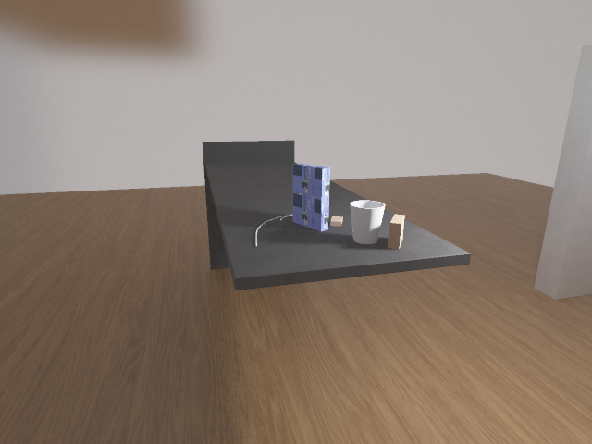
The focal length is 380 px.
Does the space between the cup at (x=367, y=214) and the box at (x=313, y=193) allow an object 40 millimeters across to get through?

yes

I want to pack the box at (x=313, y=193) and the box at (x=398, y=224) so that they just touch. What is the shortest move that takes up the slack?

182 millimeters

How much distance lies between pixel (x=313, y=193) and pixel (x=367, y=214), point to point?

192 millimeters

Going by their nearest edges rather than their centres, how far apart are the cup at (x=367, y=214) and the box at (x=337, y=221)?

98 millimeters

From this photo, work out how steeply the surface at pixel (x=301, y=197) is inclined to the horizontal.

90 degrees

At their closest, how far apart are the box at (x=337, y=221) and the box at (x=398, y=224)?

163 millimeters

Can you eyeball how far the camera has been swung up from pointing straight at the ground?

73 degrees

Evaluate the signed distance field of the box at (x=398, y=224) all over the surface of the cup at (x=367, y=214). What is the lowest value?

25 millimeters

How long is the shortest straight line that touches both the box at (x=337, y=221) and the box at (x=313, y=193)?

31 millimeters

